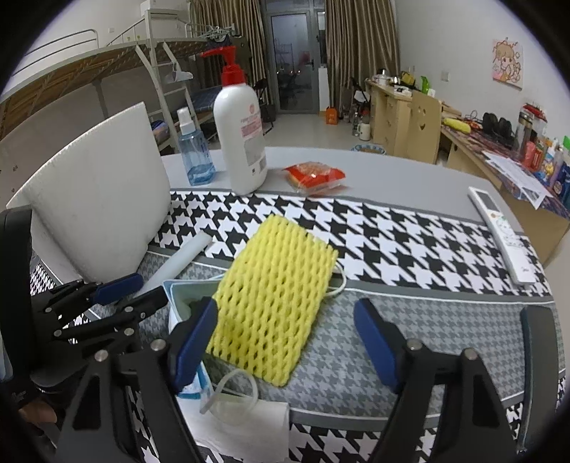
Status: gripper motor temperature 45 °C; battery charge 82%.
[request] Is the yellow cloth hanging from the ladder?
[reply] No, it is not.
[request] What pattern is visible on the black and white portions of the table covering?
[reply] A checkered pattern
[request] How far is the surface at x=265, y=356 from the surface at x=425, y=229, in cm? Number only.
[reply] 22.1
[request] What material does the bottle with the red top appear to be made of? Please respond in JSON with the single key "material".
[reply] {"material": "plastic"}
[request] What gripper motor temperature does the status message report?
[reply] The reported gripper motor temperature is 45 °C.
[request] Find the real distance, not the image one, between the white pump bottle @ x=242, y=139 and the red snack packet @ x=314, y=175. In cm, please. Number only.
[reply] 10.0
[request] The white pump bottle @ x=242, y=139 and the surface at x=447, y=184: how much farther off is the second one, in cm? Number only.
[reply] 5.1
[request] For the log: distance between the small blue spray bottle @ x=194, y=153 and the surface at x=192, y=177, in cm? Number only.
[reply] 4.3
